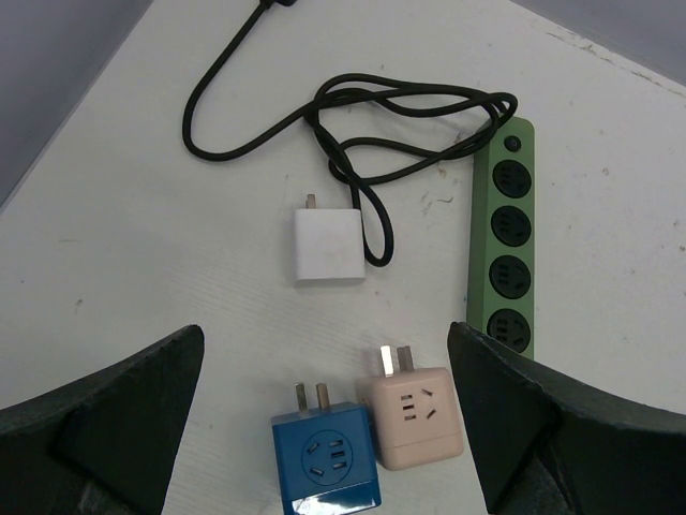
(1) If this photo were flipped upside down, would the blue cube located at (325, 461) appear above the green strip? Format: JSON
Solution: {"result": "yes"}
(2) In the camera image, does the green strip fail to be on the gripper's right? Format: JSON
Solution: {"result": "no"}
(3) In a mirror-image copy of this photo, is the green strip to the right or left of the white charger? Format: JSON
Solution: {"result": "left"}
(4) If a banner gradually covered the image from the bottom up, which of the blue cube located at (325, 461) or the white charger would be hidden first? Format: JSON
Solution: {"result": "the blue cube"}
